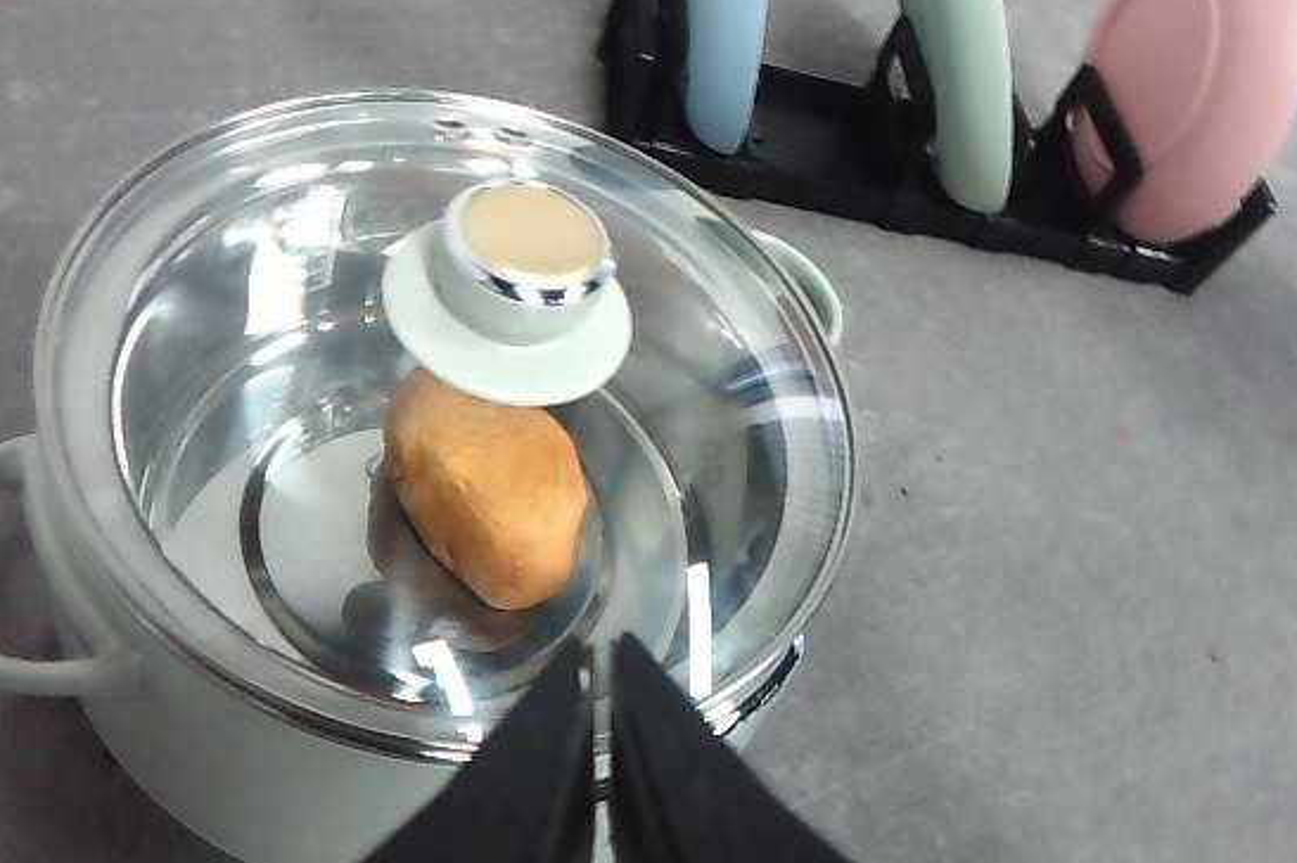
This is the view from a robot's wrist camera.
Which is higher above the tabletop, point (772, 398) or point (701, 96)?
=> Point (772, 398)
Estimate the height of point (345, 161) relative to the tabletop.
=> 0.136 m
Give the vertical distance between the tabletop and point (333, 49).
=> 0.000 m
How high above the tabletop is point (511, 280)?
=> 0.198 m
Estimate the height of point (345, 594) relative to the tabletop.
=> 0.041 m
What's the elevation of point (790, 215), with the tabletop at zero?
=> 0.000 m
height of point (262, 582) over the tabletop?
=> 0.043 m
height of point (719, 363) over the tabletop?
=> 0.109 m
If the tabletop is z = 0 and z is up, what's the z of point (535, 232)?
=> 0.199 m
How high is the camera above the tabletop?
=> 0.393 m
